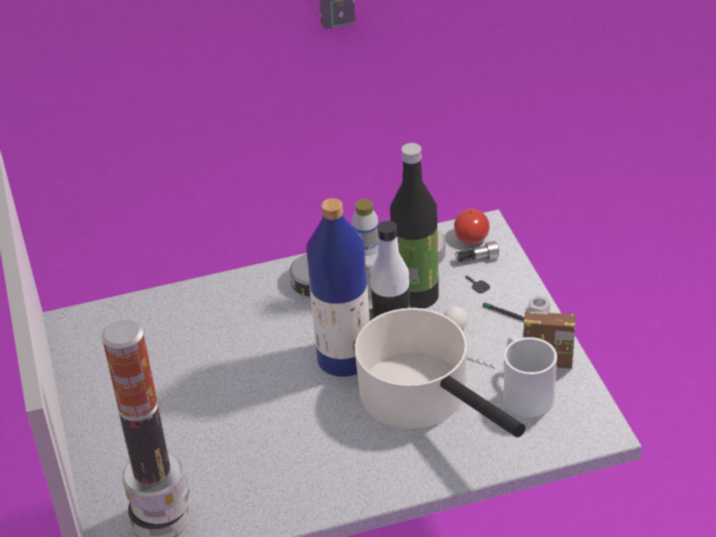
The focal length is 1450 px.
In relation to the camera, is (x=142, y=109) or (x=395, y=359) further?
(x=142, y=109)

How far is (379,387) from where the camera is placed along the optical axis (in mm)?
2160

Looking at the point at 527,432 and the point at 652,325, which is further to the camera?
the point at 652,325

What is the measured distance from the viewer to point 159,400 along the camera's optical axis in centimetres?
227.1

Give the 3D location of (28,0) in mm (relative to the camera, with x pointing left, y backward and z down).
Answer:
(1065, -4675, -865)

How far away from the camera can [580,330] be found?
11.030 feet

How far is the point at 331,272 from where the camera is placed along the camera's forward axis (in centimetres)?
214.9

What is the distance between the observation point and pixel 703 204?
369.3cm

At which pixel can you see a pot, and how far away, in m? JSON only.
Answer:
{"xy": [417, 360], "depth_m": 2.304}

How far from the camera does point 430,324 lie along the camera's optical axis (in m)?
2.271

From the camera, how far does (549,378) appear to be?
2164mm

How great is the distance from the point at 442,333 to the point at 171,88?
2.176 m

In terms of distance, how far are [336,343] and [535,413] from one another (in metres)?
0.323

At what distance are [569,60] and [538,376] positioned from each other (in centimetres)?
225.5

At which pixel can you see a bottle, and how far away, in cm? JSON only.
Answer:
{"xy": [336, 290], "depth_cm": 217.2}

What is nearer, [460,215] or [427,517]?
[460,215]

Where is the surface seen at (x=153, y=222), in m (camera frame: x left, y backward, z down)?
(0.531, -3.757, -0.120)

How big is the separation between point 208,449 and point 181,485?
174mm

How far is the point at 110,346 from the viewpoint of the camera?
182.8 centimetres
